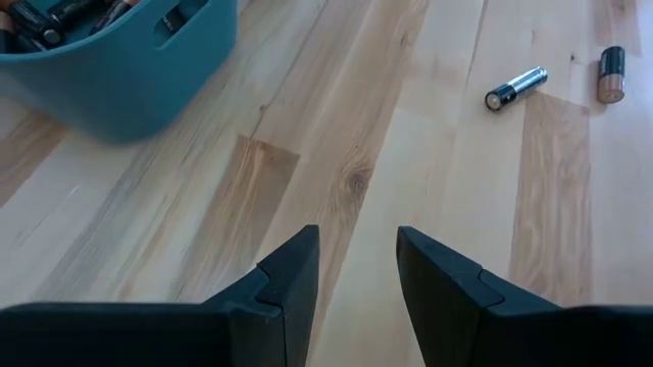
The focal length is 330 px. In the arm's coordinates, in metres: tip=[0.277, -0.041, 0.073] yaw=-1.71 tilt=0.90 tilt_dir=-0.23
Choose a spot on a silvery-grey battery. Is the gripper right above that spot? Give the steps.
Silvery-grey battery: at (504, 95)
Going straight down, the gripper lands at: (335, 292)
Gap right in the image ≈ 0.111 m
Gap up in the image ≈ 0.126 m
Image right, in the arm's axes = (cos(yaw), sin(yaw)) = (cos(-1.71), sin(-1.71)) = (-0.139, -0.990)
Image up, in the arm's axes = (-sin(yaw), cos(yaw)) = (0.990, -0.139)
Move = gap right × image right + gap up × image up = 0.111 × (-0.139, -0.990) + 0.126 × (0.990, -0.139) = (0.109, -0.127) m
Goal = tip + move = (0.277, -0.041) + (0.109, -0.127) = (0.386, -0.168) m
Distance to move = √(0.109² + (-0.127)²) = 0.167 m
Lined up (within 0.02 m)? 0.167 ≥ 0.02, so no
